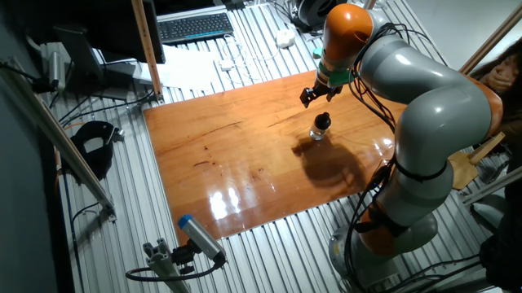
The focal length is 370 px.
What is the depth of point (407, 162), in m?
0.776
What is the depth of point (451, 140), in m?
0.701
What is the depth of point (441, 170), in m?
0.774
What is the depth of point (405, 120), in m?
0.729
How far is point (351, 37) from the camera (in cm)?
95.7
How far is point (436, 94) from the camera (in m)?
0.724
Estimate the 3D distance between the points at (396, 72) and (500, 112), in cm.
21.6
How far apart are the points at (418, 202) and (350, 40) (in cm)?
44.0
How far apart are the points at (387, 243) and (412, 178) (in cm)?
21.4
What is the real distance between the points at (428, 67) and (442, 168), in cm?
22.0
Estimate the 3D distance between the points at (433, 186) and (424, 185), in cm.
1.8
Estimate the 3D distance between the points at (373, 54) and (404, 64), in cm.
7.9
